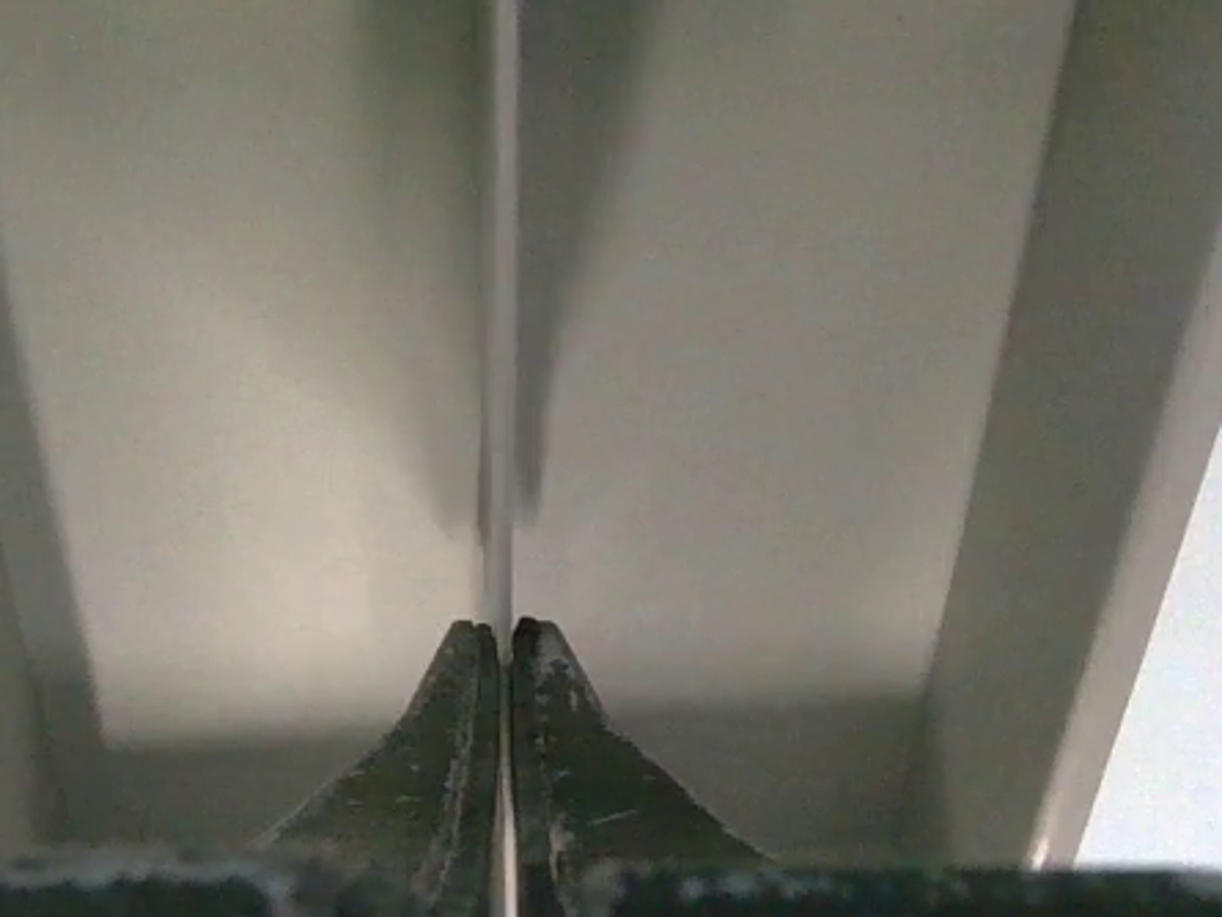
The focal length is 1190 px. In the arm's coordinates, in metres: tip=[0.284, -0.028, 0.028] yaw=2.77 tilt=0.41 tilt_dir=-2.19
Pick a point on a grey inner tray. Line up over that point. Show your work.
Grey inner tray: pixel (94, 188)
Going straight down, the gripper lands at: (497, 581)
Gap right in the picture ~ -0.046 m
Gap up in the picture ~ 0.054 m
Picture right, in the arm's axes = (cos(yaw), sin(yaw)) = (cos(2.77), sin(2.77)) = (-0.932, 0.363)
Picture up, in the arm's axes = (-sin(yaw), cos(yaw)) = (-0.363, -0.932)
Move = gap right * picture right + gap up * picture up = -0.046 * (-0.932, 0.363) + 0.054 * (-0.363, -0.932) = (0.023, -0.067) m
Goal = tip + move = (0.284, -0.028) + (0.023, -0.067) = (0.307, -0.095) m
Length of the move = sqrt(0.023**2 + (-0.067)**2) = 0.071 m
Lined up to begin with (within 0.02 m)? 0.071 >= 0.02, so no
